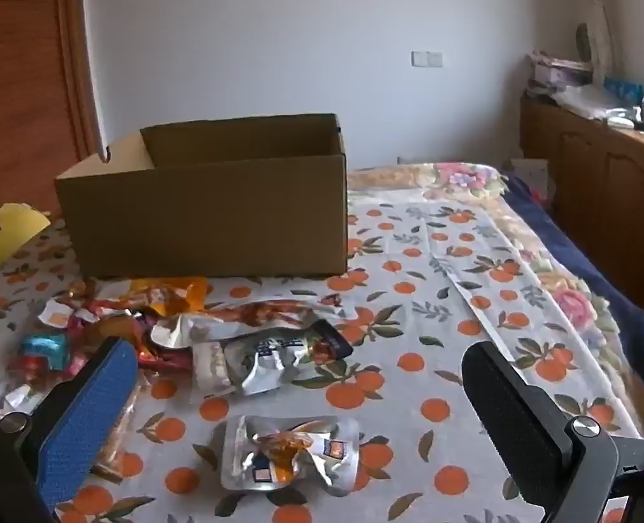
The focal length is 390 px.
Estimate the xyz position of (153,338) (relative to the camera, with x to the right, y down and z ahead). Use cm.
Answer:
(-12.9, 6.1, 28.0)

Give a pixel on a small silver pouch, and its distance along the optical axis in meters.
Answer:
(289, 452), 0.204 meters

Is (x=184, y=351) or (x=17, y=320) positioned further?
(x=17, y=320)

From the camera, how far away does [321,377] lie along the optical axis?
27.7cm

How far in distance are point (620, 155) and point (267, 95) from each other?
176.7cm

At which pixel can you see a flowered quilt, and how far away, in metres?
(566, 289), 0.744 metres

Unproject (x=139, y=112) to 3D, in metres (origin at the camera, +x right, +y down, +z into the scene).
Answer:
(-1.080, -0.868, 2.023)

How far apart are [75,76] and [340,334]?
1307 millimetres

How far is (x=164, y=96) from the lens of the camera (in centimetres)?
197.9

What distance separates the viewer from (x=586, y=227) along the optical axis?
1.482 meters

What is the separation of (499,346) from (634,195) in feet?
4.474

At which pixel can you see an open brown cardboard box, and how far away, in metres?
(209,207), 0.352 metres

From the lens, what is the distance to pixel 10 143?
2.562ft

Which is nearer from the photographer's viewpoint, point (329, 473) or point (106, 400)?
point (106, 400)

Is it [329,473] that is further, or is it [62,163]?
[62,163]

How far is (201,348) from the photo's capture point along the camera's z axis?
284 millimetres

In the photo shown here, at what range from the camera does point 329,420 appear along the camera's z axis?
0.789 ft

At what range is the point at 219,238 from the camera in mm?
370

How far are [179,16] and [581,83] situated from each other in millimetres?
2235

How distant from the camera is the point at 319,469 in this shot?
7.67 inches
